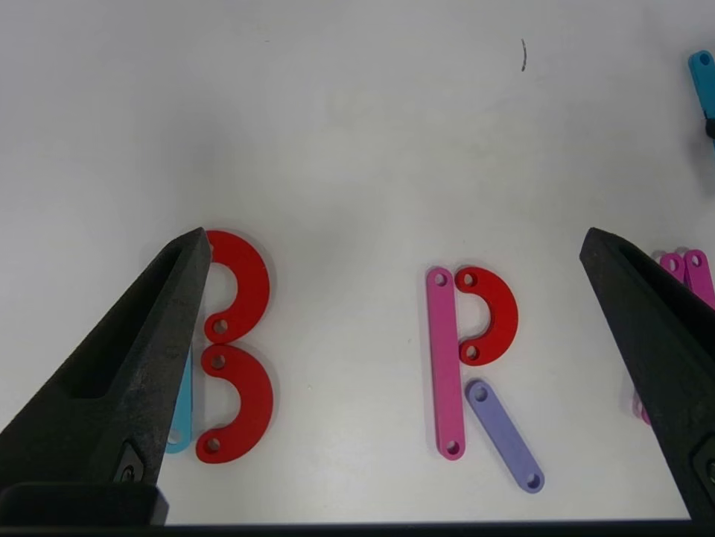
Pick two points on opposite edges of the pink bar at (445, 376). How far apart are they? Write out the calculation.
True size ~ 13.2 cm
Edge pixels: (439, 267), (451, 459)
Size in the image = sqrt((451 - 439)**2 + (459 - 267)**2) = 192 px
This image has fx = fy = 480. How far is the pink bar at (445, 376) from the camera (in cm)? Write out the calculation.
Depth = focal length * true size / size in the image = 480 * 13.2 / 192 = 33.0 cm
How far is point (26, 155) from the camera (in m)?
0.303
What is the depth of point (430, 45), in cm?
36.4
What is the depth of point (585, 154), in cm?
37.7
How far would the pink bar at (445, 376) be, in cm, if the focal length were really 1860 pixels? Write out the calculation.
Depth = focal length * true size / size in the image = 1860 * 13.2 / 192 = 127.9 cm
